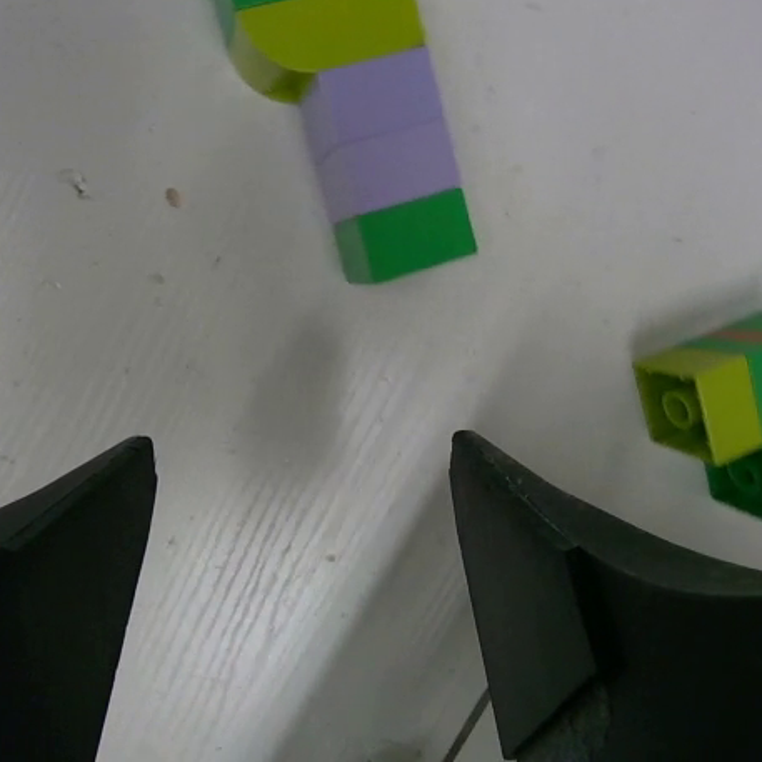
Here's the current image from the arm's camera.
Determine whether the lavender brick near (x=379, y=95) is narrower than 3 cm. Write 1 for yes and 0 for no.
1
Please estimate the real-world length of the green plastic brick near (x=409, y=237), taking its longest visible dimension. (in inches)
1.6 in.
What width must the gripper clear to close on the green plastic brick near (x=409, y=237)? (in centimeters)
1.8 cm.
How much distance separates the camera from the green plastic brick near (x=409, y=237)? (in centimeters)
18.0 cm.
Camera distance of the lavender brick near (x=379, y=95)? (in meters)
0.174 m.
